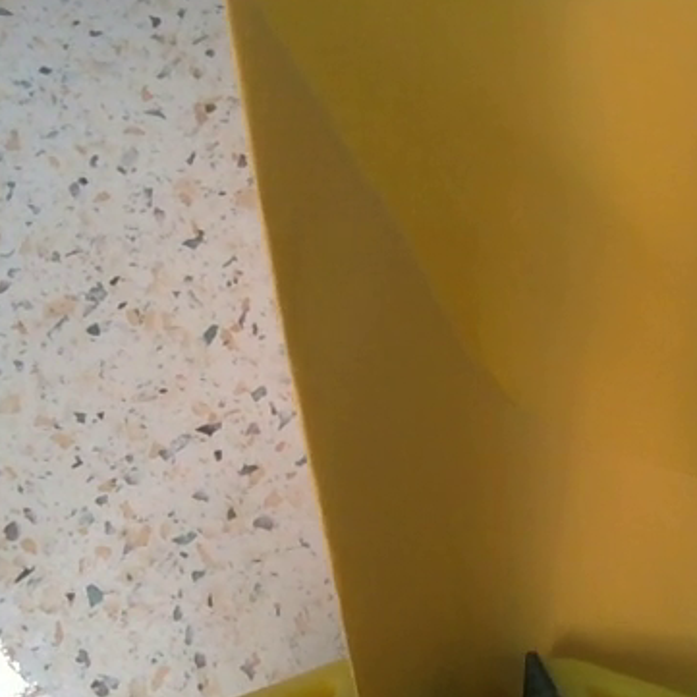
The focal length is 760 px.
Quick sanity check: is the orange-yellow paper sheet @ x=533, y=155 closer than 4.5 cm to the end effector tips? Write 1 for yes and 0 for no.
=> 0
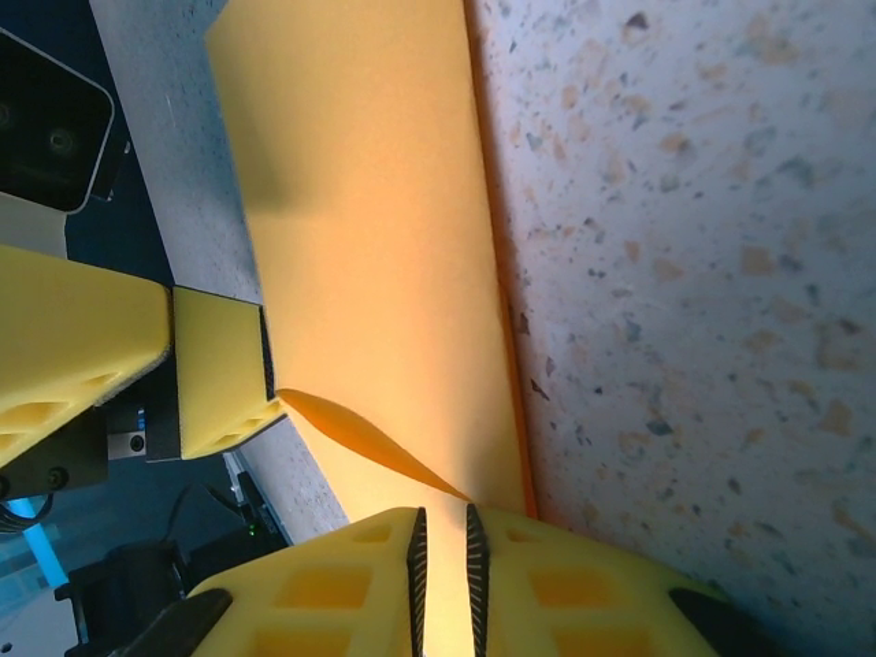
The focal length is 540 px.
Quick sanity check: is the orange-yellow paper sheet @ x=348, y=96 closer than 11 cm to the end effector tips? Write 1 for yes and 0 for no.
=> 1
